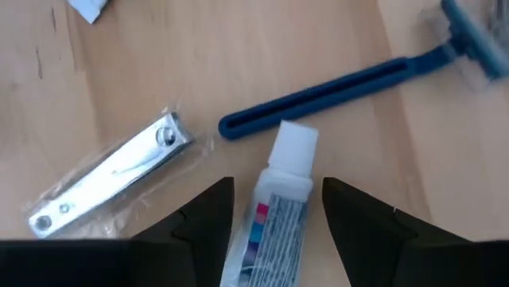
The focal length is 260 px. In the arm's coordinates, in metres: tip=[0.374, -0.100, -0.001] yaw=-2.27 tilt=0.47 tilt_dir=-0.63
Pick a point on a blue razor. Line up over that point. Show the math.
Blue razor: at (358, 80)
Going straight down, the gripper lands at: (280, 190)
Gap right in the picture ~ 0.033 m
Gap up in the picture ~ 0.046 m
Picture right, in the arm's axes = (cos(yaw), sin(yaw)) = (cos(-2.27), sin(-2.27)) = (-0.644, -0.765)
Picture up, in the arm's axes = (-sin(yaw), cos(yaw)) = (0.765, -0.644)
Move = gap right * picture right + gap up * picture up = 0.033 * (-0.644, -0.765) + 0.046 * (0.765, -0.644) = (0.014, -0.055) m
Goal = tip + move = (0.374, -0.100) + (0.014, -0.055) = (0.388, -0.155) m
Distance to move = sqrt(0.014**2 + (-0.055)**2) = 0.057 m
Already lined up (within 0.02 m)? 0.057 >= 0.02, so no
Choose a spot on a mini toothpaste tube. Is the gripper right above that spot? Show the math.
Mini toothpaste tube: at (278, 211)
Going straight down, the gripper lands at: (280, 190)
Gap right in the picture ~ -0.001 m
Gap up in the picture ~ -0.008 m
Picture right, in the arm's axes = (cos(yaw), sin(yaw)) = (cos(-2.27), sin(-2.27)) = (-0.644, -0.765)
Picture up, in the arm's axes = (-sin(yaw), cos(yaw)) = (0.765, -0.644)
Move = gap right * picture right + gap up * picture up = -0.001 * (-0.644, -0.765) + (-0.008) * (0.765, -0.644) = (-0.005, 0.006) m
Goal = tip + move = (0.374, -0.100) + (-0.005, 0.006) = (0.369, -0.094) m
Distance to move = sqrt((-0.005)**2 + 0.006**2) = 0.008 m
Lined up (within 0.02 m)? 0.008 < 0.02, so yes
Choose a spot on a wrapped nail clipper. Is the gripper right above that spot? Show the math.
Wrapped nail clipper: at (111, 184)
Going straight down, the gripper lands at: (280, 190)
Gap right in the picture ~ -0.069 m
Gap up in the picture ~ 0.002 m
Picture right, in the arm's axes = (cos(yaw), sin(yaw)) = (cos(-2.27), sin(-2.27)) = (-0.644, -0.765)
Picture up, in the arm's axes = (-sin(yaw), cos(yaw)) = (0.765, -0.644)
Move = gap right * picture right + gap up * picture up = -0.069 * (-0.644, -0.765) + 0.002 * (0.765, -0.644) = (0.046, 0.051) m
Goal = tip + move = (0.374, -0.100) + (0.046, 0.051) = (0.420, -0.049) m
Distance to move = sqrt(0.046**2 + 0.051**2) = 0.069 m
Lined up (within 0.02 m)? 0.069 >= 0.02, so no
